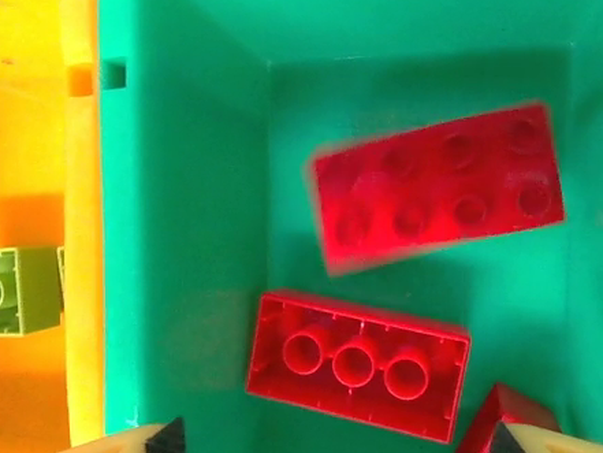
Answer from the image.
Quick one: depth of the point at [259, 325]?
A. 33.8 centimeters B. 11.3 centimeters C. 16.3 centimeters D. 23.5 centimeters
-> C. 16.3 centimeters
Quick one: depth of the point at [539, 41]?
A. 15.4 centimeters B. 51.5 centimeters C. 8.4 centimeters D. 28.2 centimeters
-> A. 15.4 centimeters
Quick one: depth of the point at [75, 371]?
A. 12.2 centimeters B. 5.8 centimeters
-> A. 12.2 centimeters
Quick one: depth of the point at [74, 353]?
A. 12.3 centimeters B. 6.2 centimeters
-> A. 12.3 centimeters
Quick one: depth of the point at [114, 177]?
A. 5.1 centimeters B. 11.8 centimeters C. 7.7 centimeters
-> B. 11.8 centimeters
